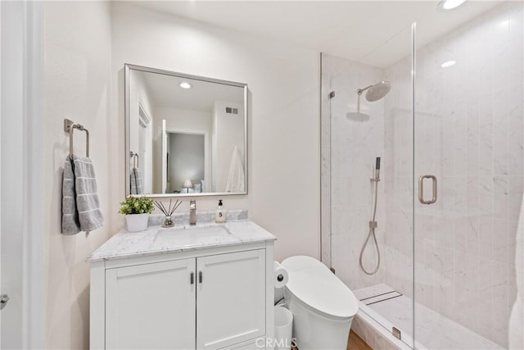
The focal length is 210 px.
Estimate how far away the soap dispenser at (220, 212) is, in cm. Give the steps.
Edges: (220, 199), (220, 223)
True size ≈ 18.2 cm
Size in the image = 223 − 199 = 24 px
Distance from the camera = focal length × true size / size in the image = 210 × 18.2 / 24 = 159.2 cm
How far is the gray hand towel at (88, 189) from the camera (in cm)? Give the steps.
Edges: (77, 156), (91, 231)
True size ≈ 33.1 cm
Size in the image = √((91 − 77)² + (231 − 156)²) = 76 px
Distance from the camera = focal length × true size / size in the image = 210 × 33.1 / 76 = 91.5 cm
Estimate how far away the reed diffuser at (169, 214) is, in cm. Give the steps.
Edges: (170, 198), (170, 227)
True size ≈ 21.0 cm
Size in the image = 227 − 198 = 29 px
Distance from the camera = focal length × true size / size in the image = 210 × 21.0 / 29 = 152.1 cm
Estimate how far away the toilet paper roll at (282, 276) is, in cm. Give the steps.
Edges: (277, 261), (278, 288)
True size ≈ 18.4 cm
Size in the image = √((278 − 277)² + (288 − 261)²) = 27 px
Distance from the camera = focal length × true size / size in the image = 210 × 18.4 / 27 = 143.1 cm
